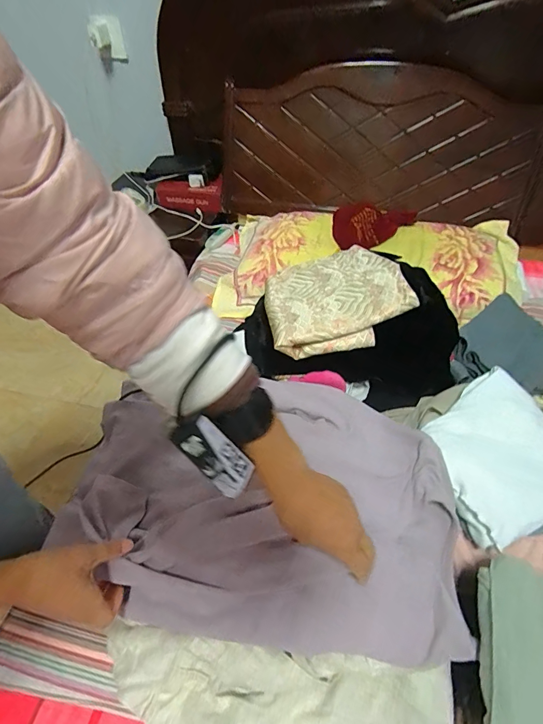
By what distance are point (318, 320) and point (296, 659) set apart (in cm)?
45.6

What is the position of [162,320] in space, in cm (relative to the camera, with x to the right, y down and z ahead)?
(-8.1, -3.1, 28.7)

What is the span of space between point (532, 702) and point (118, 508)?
0.50 meters

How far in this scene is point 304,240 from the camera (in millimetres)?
954

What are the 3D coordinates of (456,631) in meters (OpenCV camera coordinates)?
(0.204, 0.297, 0.428)

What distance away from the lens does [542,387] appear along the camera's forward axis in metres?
0.74

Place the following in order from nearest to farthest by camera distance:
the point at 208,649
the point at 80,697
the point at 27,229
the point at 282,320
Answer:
the point at 27,229 → the point at 208,649 → the point at 80,697 → the point at 282,320

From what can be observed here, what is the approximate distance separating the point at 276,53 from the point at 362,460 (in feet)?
3.10

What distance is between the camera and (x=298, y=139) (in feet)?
3.43

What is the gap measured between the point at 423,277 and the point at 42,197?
561 mm

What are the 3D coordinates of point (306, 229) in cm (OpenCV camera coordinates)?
(8.8, -33.3, 97.6)

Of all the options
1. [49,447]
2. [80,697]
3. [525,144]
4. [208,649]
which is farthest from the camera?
[49,447]

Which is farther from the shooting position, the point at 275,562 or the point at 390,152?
the point at 390,152

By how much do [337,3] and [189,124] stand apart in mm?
519

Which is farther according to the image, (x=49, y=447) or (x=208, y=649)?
(x=49, y=447)

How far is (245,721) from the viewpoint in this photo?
1.298 ft

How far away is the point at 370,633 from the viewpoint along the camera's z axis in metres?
0.42

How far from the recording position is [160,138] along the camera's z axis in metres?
1.24

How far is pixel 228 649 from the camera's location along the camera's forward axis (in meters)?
0.42

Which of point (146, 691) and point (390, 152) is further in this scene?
point (390, 152)

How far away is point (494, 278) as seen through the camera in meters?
0.86

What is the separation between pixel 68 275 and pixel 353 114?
1.03 metres

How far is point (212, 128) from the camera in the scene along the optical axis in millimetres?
1141
